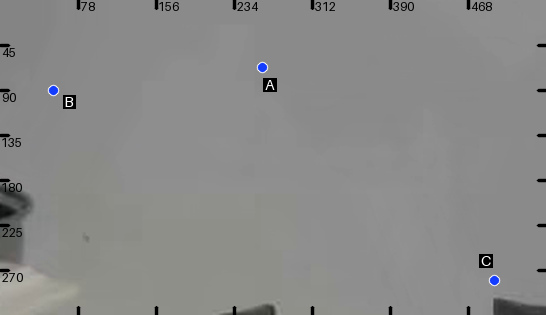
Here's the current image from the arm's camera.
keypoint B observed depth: 69cm
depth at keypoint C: 59cm
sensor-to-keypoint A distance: 64cm
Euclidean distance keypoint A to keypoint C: 34cm
